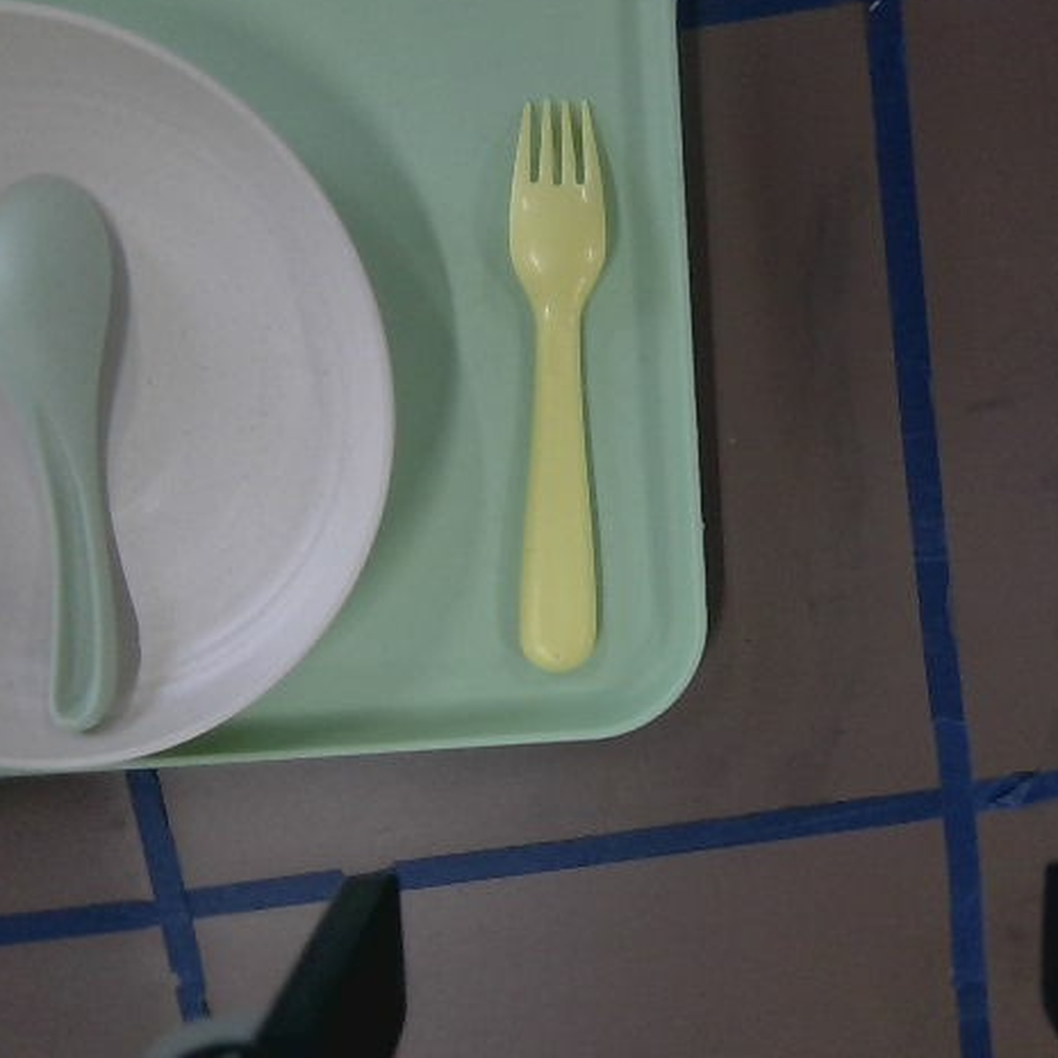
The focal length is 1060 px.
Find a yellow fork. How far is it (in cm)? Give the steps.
Location: (558, 221)
Edges: (557, 103), (557, 670)
Apparent size = 670 - 103 = 567 px
Physical size ≈ 15.8 cm
Distance from the camera = focal length · physical size / apparent size = 1060 · 15.8 / 567 = 29.5 cm
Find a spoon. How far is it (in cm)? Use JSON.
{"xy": [44, 244], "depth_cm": 28.4}
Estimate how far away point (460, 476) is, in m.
0.305
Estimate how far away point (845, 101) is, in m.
0.287
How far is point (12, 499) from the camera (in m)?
0.301
